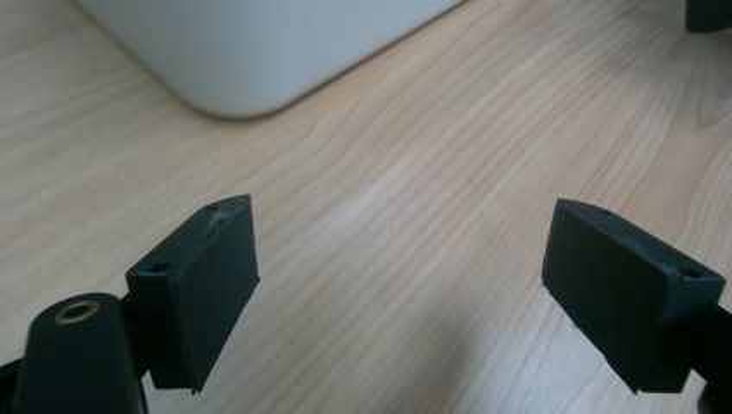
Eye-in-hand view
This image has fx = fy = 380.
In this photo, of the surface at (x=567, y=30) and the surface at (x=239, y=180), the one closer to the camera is the surface at (x=239, y=180).
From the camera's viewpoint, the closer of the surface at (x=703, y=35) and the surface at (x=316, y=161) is the surface at (x=316, y=161).
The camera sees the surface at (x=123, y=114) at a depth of 16.2 centimeters.
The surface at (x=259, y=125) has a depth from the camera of 16.4 centimeters.
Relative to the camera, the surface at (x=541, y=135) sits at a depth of 17.3 centimeters.
